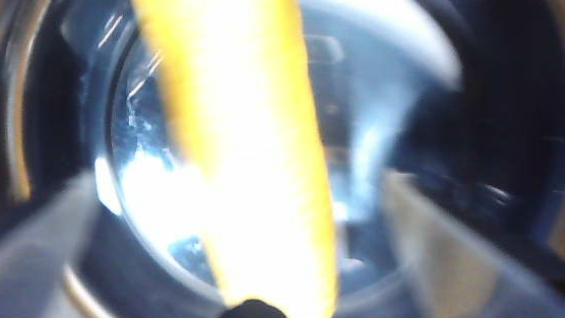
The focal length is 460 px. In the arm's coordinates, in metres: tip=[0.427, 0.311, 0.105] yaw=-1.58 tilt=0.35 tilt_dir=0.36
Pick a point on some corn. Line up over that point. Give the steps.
Corn: at (235, 116)
Where the gripper would land: (251, 203)
Gap right in the image ≈ -0.003 m
Gap up in the image ≈ 0.024 m
Image right, in the arm's axes = (cos(yaw), sin(yaw)) = (cos(-1.58), sin(-1.58)) = (-0.009, -1.000)
Image up, in the arm's axes = (-sin(yaw), cos(yaw)) = (1.000, -0.009)
Move = gap right · image right + gap up · image up = -0.003 · (-0.009, -1.000) + 0.024 · (1.000, -0.009) = (0.024, 0.003) m
New position = tip + move = (0.427, 0.311) + (0.024, 0.003) = (0.451, 0.314) m
Distance to move = √(0.024² + 0.003²) = 0.024 m
Already lined up (within 0.02 m)? 0.024 ≥ 0.02, so no
